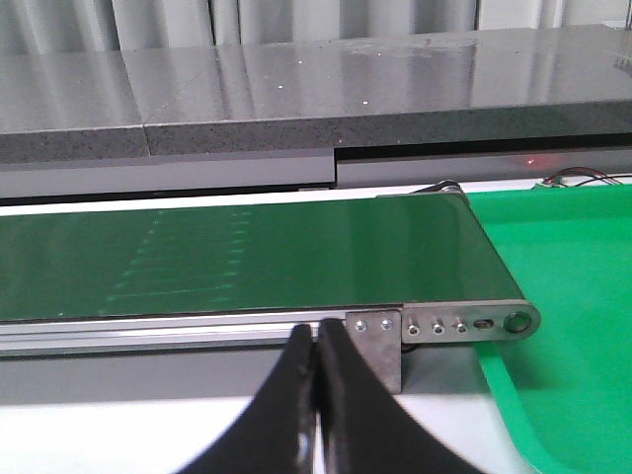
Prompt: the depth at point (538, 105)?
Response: 0.554 meters.

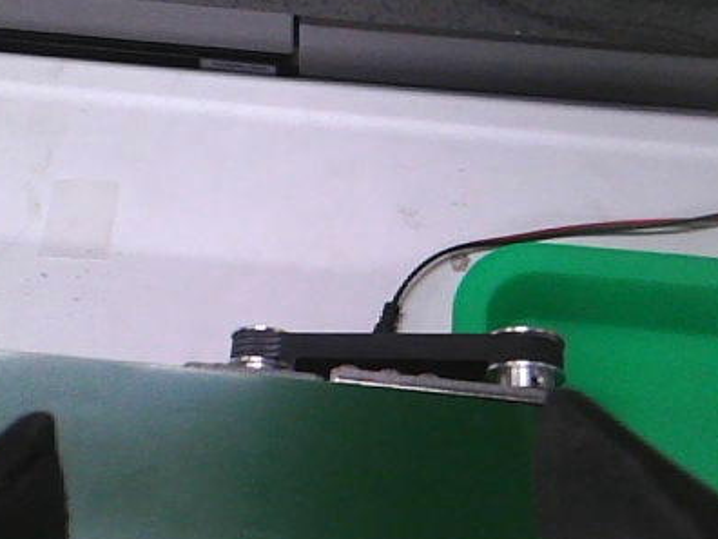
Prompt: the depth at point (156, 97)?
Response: 0.428 meters.

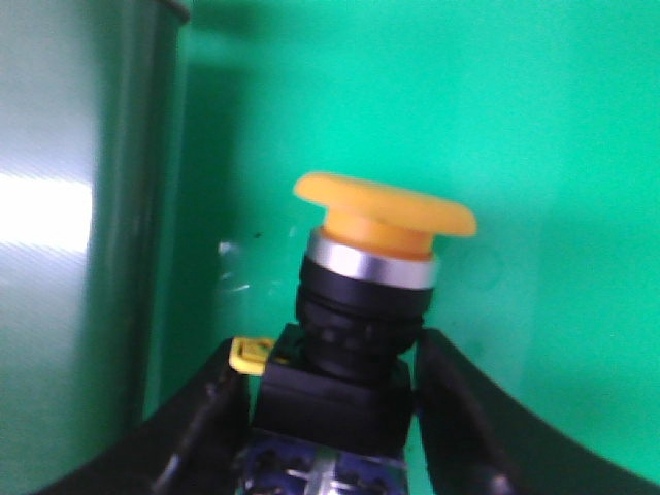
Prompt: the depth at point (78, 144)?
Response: 0.104 meters.

